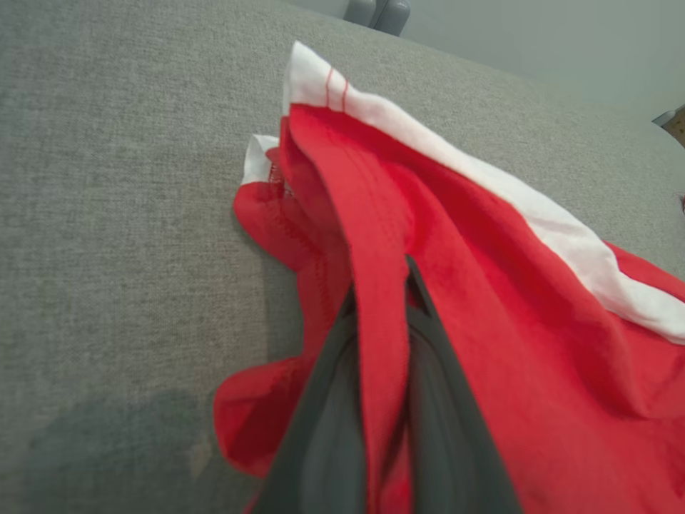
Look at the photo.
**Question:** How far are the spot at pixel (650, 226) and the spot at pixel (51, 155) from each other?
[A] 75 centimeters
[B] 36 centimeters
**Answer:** [B]

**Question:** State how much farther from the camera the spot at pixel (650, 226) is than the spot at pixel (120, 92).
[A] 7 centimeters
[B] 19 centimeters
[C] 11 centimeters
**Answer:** [C]

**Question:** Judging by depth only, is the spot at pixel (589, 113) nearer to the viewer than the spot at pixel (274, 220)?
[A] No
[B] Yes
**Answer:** [A]

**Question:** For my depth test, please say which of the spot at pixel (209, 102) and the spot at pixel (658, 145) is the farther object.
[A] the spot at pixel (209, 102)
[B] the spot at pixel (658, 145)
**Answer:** [B]

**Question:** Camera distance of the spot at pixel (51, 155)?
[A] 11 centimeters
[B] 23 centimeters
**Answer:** [A]

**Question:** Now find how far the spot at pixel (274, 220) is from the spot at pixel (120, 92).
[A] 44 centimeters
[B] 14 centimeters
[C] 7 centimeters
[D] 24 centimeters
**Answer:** [C]

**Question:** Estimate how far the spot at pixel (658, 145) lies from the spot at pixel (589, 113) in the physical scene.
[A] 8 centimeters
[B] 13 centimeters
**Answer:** [B]

